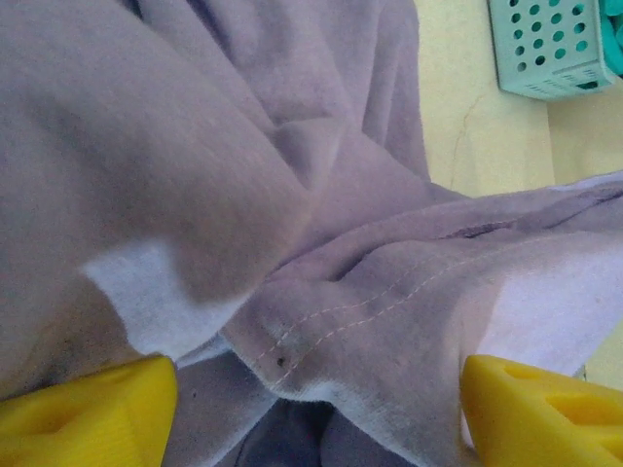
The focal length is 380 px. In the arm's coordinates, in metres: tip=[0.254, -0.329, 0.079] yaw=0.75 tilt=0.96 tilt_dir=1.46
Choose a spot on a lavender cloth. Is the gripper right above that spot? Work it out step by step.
Lavender cloth: at (247, 128)
Where the gripper would land: (318, 375)
Gap right in the picture ~ -0.020 m
Gap up in the picture ~ 0.058 m
Picture right, in the arm's axes = (cos(yaw), sin(yaw)) = (cos(0.75), sin(0.75)) = (0.732, 0.682)
Picture up, in the arm's axes = (-sin(yaw), cos(yaw)) = (-0.682, 0.732)
Move = gap right * picture right + gap up * picture up = -0.020 * (0.732, 0.682) + 0.058 * (-0.682, 0.732) = (-0.054, 0.029) m
Goal = tip + move = (0.254, -0.329) + (-0.054, 0.029) = (0.200, -0.300) m
Distance to move = sqrt((-0.054)**2 + 0.029**2) = 0.061 m
Lined up (within 0.02 m)? 0.061 >= 0.02, so no
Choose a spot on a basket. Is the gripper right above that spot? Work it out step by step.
Basket: at (546, 39)
Where the gripper would land: (318, 375)
Gap right in the picture ~ 0.301 m
Gap up in the picture ~ 0.231 m
Picture right, in the arm's axes = (cos(yaw), sin(yaw)) = (cos(0.75), sin(0.75)) = (0.732, 0.682)
Picture up, in the arm's axes = (-sin(yaw), cos(yaw)) = (-0.682, 0.732)
Move = gap right * picture right + gap up * picture up = 0.301 * (0.732, 0.682) + 0.231 * (-0.682, 0.732) = (0.063, 0.374) m
Goal = tip + move = (0.254, -0.329) + (0.063, 0.374) = (0.317, 0.045) m
Distance to move = sqrt(0.063**2 + 0.374**2) = 0.379 m
Lined up (within 0.02 m)? 0.379 >= 0.02, so no
